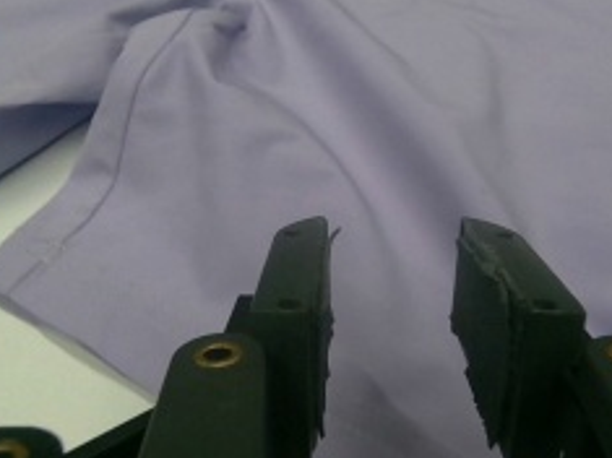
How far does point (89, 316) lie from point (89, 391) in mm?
22

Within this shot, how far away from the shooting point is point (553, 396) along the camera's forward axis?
0.225 ft

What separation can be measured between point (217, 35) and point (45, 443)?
15.6 cm

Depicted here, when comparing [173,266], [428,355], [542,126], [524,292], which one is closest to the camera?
[524,292]

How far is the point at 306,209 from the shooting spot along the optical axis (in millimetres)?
141

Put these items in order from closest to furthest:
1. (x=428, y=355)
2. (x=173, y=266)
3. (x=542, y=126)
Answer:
1. (x=428, y=355)
2. (x=173, y=266)
3. (x=542, y=126)

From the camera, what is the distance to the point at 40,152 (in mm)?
205

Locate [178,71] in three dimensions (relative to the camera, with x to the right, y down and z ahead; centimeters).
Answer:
(-3.8, -4.8, 17.8)

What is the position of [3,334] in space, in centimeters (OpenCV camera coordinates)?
(-7.9, 2.8, 15.4)

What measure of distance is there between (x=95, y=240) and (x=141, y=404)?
0.189 feet

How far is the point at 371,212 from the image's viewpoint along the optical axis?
0.446ft

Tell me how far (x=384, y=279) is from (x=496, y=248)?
0.204 ft

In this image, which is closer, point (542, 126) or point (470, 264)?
point (470, 264)

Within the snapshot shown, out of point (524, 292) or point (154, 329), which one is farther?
point (154, 329)

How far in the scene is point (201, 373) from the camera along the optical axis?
0.065m

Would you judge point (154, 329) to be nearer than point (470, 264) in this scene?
No

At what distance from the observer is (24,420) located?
0.137 meters

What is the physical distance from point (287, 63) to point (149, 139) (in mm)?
49

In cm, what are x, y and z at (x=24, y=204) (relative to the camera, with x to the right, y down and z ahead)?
(-8.9, -0.8, 18.7)

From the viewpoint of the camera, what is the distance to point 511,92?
20.0 centimetres

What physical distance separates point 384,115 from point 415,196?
0.109 feet

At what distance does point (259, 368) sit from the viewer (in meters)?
0.065

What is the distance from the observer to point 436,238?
0.438 ft
